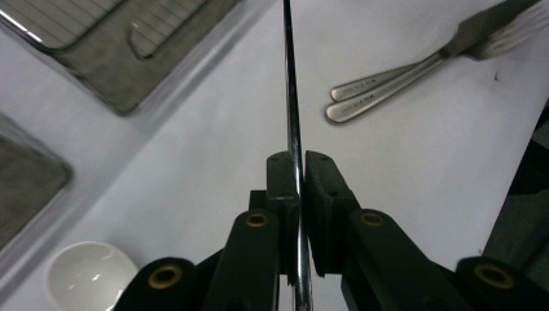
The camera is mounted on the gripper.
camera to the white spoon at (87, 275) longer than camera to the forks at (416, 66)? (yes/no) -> No.
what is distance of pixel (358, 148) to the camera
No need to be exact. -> 21 cm.
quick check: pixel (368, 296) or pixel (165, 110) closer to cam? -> Pixel (368, 296).
